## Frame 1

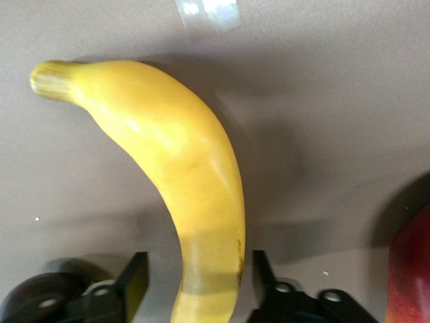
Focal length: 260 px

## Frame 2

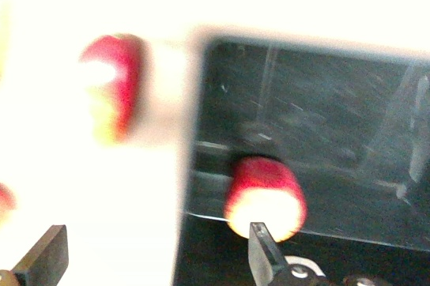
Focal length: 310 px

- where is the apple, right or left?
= left
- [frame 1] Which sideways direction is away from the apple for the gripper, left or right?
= left
